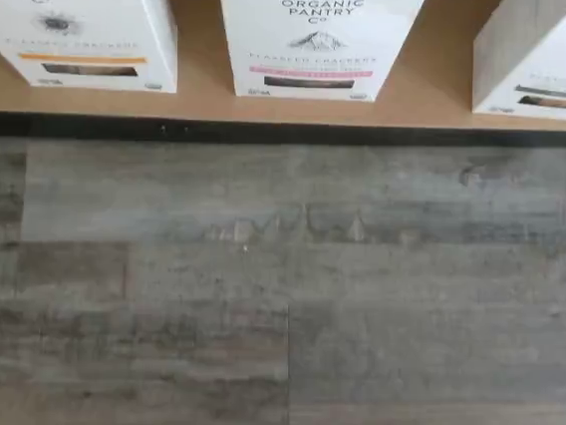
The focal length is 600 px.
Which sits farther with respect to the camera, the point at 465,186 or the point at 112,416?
the point at 465,186

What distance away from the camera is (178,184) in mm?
571

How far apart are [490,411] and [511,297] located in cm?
10.5

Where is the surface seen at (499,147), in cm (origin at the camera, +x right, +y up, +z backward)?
(21.1, 6.3, -58.6)

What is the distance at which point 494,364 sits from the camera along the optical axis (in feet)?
1.788

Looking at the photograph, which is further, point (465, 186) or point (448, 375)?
point (465, 186)

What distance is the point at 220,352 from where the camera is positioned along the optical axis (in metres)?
0.541

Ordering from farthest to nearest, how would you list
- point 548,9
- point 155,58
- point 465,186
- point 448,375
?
point 465,186, point 448,375, point 155,58, point 548,9

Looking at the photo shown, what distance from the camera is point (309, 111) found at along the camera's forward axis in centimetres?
51.5

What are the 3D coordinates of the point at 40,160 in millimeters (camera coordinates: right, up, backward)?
(-228, 49, -571)

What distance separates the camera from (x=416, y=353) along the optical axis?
0.545 m

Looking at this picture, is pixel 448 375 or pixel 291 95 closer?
pixel 291 95

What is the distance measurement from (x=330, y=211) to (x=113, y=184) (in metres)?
0.206

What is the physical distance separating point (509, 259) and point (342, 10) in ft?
1.032

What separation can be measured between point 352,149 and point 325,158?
2.8 cm

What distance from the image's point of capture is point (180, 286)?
552mm

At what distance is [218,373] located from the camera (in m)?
0.537

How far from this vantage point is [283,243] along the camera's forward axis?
56.2 centimetres

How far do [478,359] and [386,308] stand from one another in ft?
0.311

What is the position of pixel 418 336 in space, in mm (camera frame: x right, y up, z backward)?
(124, -114, -548)

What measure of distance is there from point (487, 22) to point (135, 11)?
27.9cm

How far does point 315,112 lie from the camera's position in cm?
51.5

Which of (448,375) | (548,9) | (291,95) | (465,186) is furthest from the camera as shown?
(465,186)
